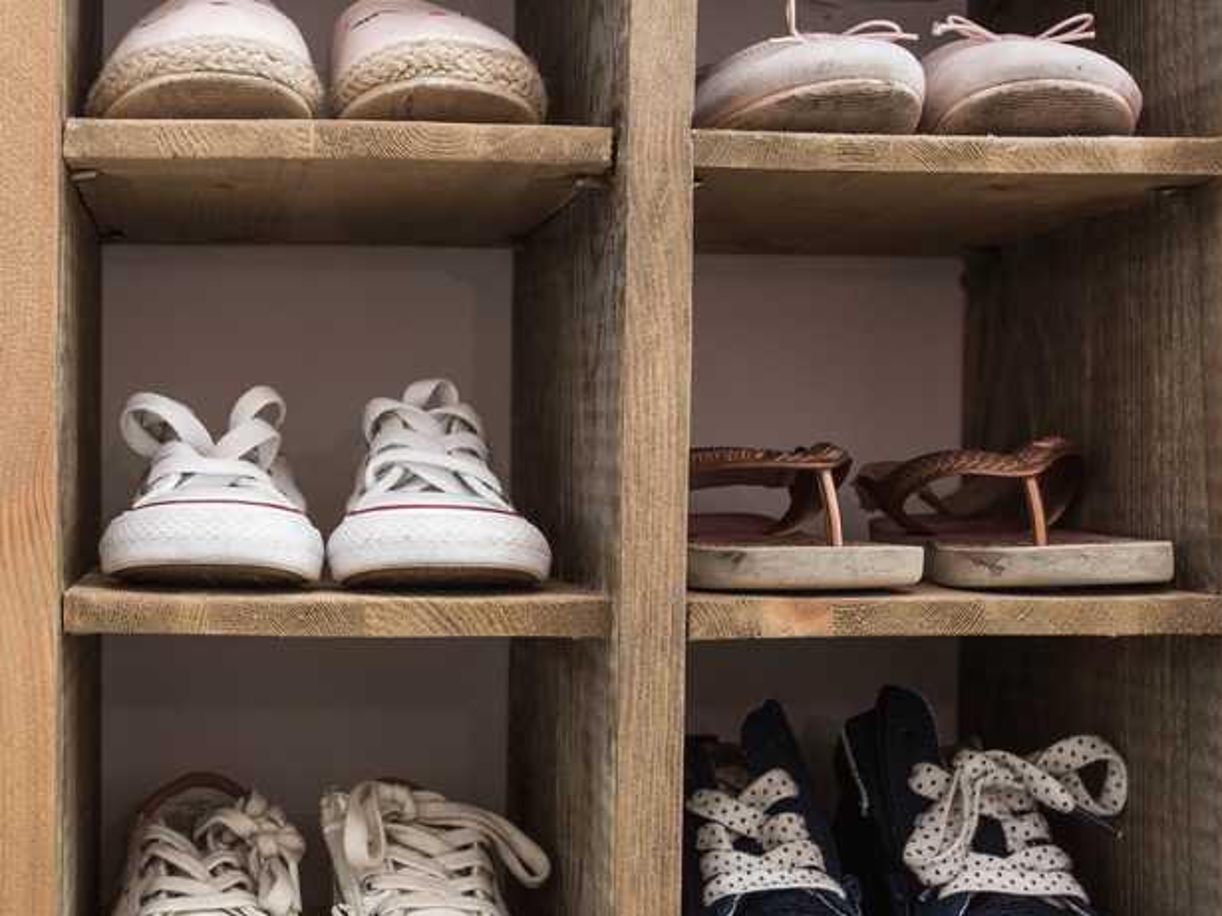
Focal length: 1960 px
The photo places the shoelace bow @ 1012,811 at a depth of 69.7 centimeters.
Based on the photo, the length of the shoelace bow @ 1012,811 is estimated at 8.5 centimeters.
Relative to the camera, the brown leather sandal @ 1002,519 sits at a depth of 74.9 centimeters.
